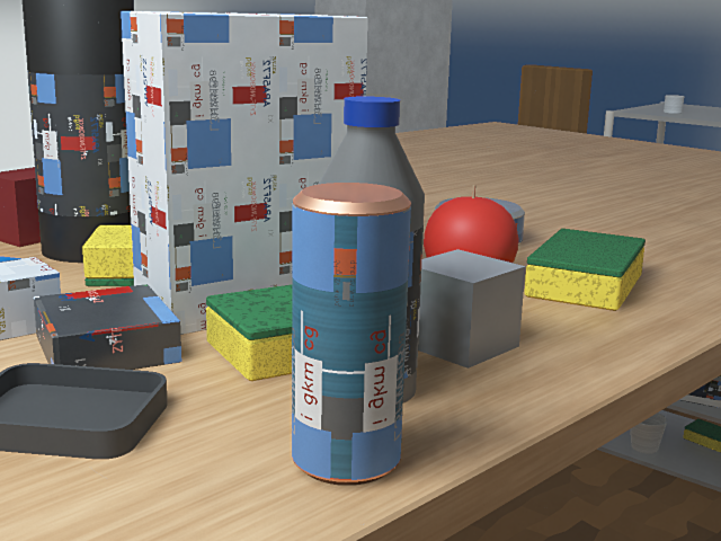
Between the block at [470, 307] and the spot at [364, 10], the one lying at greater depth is the spot at [364, 10].
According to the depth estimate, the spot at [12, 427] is 0.44 metres from the camera.
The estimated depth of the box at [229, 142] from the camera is 0.59 metres.
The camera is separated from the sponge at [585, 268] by 0.67 metres.
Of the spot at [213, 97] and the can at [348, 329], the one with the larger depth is the spot at [213, 97].
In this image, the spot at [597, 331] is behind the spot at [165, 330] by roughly 0.08 metres.
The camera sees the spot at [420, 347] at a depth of 0.58 metres.
